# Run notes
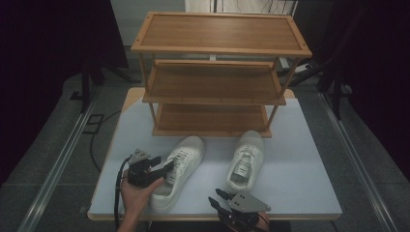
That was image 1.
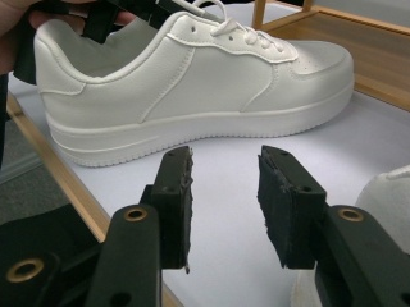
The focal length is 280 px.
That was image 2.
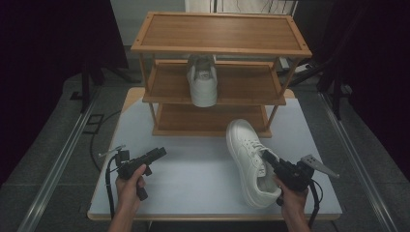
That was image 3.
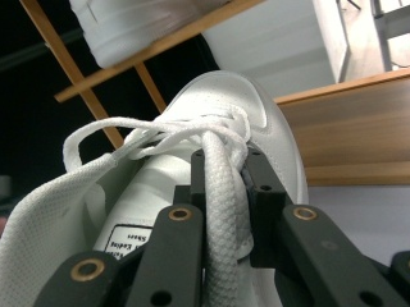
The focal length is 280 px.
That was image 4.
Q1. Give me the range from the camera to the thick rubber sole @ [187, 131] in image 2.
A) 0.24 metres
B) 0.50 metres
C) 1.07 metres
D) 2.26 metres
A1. A

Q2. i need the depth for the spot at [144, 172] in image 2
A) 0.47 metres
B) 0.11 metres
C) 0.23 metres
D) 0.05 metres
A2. C

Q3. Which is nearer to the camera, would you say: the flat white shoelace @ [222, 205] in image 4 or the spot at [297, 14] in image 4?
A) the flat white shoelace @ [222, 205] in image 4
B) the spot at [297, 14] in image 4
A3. A

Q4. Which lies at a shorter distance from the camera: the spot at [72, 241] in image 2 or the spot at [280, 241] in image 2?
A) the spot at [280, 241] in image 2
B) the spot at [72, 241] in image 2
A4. A

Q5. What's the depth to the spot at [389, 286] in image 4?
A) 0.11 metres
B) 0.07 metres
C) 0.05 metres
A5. C

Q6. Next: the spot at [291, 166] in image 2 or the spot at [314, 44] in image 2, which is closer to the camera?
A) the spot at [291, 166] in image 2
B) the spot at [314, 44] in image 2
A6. A

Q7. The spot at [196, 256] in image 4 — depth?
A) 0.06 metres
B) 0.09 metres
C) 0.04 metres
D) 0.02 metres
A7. A

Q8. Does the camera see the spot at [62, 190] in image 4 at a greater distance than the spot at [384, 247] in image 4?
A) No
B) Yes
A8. A

